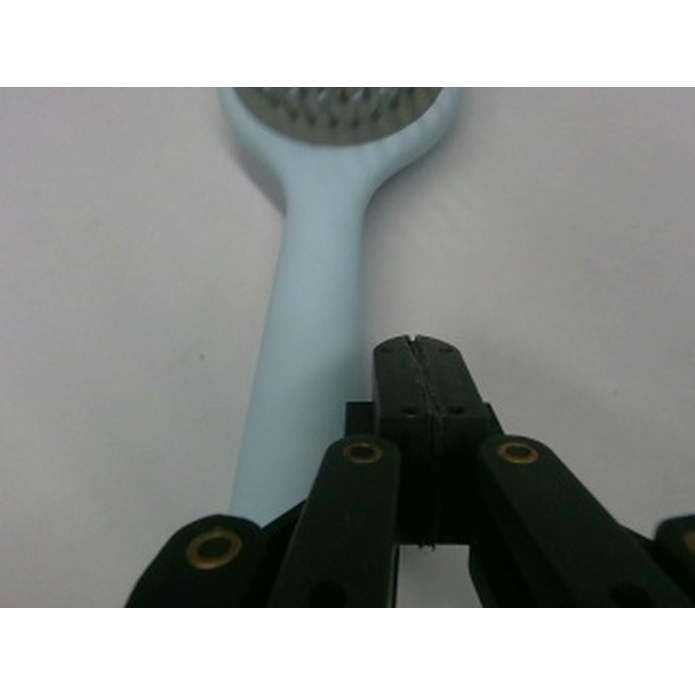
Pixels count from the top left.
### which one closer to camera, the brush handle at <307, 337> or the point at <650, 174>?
The brush handle at <307, 337>

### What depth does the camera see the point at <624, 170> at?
5.2 inches

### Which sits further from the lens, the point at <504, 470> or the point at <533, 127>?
The point at <533, 127>

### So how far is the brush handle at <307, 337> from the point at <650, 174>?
4.4 inches

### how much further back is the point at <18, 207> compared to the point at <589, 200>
0.8 inches

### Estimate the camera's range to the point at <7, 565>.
5.1 inches

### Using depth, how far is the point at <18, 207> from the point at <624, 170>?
7.3 inches

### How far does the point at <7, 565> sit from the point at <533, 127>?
7.6 inches

